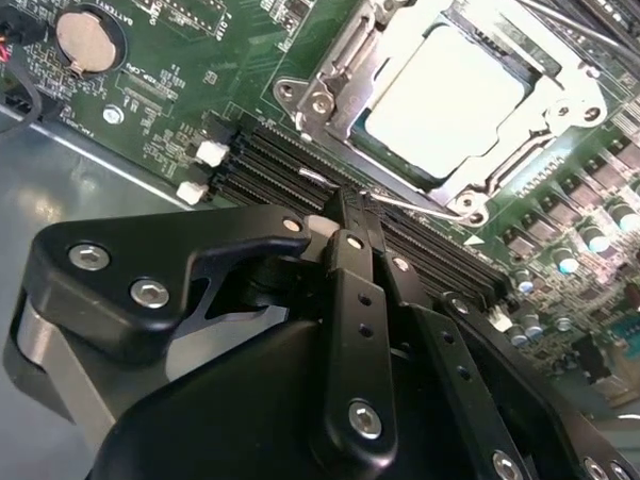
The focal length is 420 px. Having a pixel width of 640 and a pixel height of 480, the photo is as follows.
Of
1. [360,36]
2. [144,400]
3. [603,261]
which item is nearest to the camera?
[144,400]

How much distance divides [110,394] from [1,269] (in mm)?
212

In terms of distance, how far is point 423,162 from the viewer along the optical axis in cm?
15.6

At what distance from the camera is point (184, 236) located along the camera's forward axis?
8.7cm

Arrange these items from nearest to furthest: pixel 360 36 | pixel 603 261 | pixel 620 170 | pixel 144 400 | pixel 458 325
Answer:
1. pixel 144 400
2. pixel 458 325
3. pixel 360 36
4. pixel 620 170
5. pixel 603 261

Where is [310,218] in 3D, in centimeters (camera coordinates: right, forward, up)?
(-0.3, 12.9, 0.6)

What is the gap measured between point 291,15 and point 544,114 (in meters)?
0.093

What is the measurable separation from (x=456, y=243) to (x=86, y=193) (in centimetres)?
15.3

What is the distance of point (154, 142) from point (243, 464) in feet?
0.476

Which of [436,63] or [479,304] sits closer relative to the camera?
[436,63]

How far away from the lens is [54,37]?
0.148 meters

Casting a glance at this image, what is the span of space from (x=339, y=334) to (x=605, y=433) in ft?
0.579

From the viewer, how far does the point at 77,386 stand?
0.066 metres

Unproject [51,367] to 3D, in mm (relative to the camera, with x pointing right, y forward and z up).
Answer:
(-45, 71, -22)

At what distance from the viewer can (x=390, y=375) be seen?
74 mm

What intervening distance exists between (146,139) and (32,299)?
116 millimetres

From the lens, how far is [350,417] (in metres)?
0.062

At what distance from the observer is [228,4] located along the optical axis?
137 mm

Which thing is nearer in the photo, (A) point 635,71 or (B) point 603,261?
(A) point 635,71

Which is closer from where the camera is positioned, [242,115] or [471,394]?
[471,394]

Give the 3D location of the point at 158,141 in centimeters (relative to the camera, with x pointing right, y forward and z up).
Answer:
(-6.5, 17.0, 4.0)

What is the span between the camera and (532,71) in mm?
138

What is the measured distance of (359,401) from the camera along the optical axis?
2.59 inches
